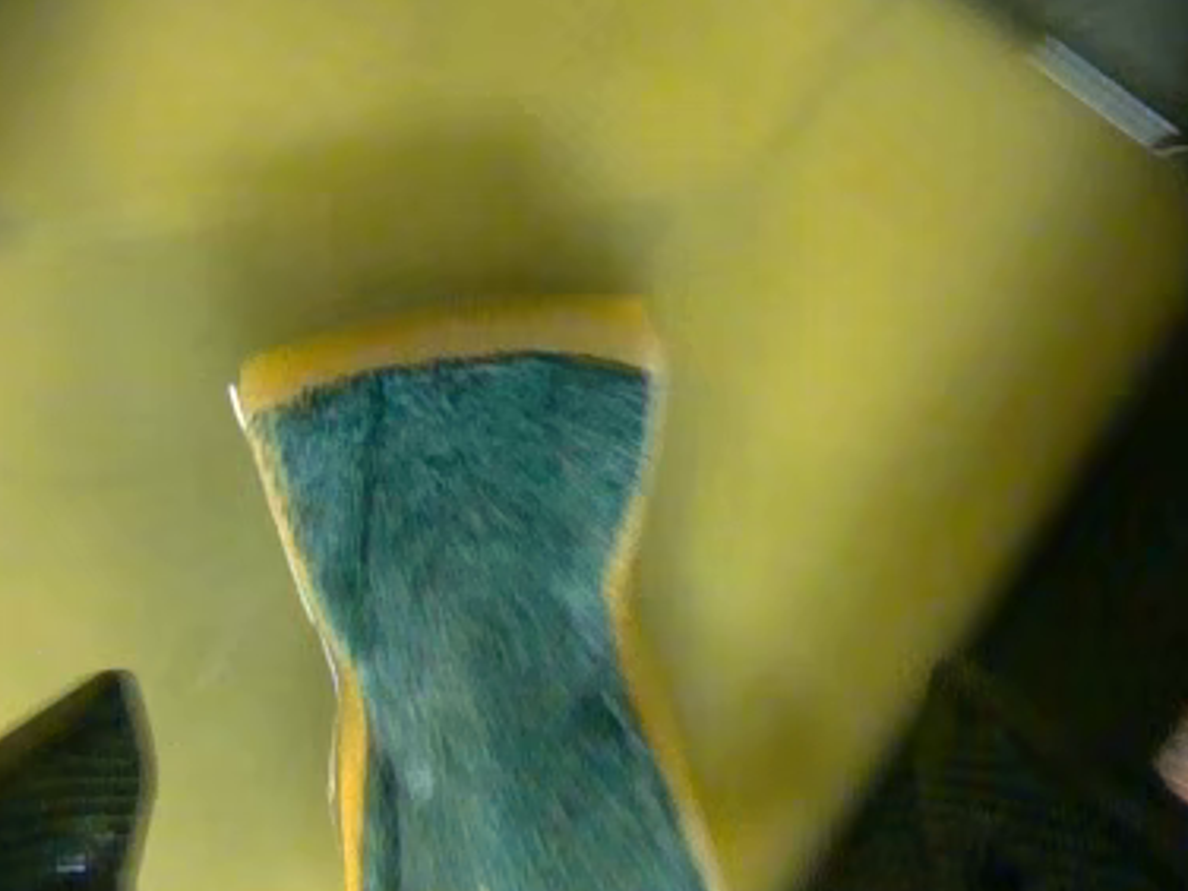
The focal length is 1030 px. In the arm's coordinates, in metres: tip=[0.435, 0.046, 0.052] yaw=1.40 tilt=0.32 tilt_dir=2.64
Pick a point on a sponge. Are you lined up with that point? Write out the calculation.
Sponge: at (447, 431)
Going straight down, the gripper lands at: (508, 587)
Error right in the image ~ -0.008 m
Error up in the image ~ 0.020 m
Image right, in the arm's axes = (cos(yaw), sin(yaw)) = (cos(1.40), sin(1.40)) = (0.170, 0.985)
Image up, in the arm's axes = (-sin(yaw), cos(yaw)) = (-0.985, 0.170)
Move = error right * image right + error up * image up = -0.008 * (0.170, 0.985) + 0.020 * (-0.985, 0.170) = (-0.021, -0.004) m
Goal = tip + move = (0.435, 0.046) + (-0.021, -0.004) = (0.414, 0.042) m
Length of the move = sqrt((-0.021)**2 + (-0.004)**2) = 0.021 m
Lined up (within 0.02 m)? 0.021 >= 0.02, so no
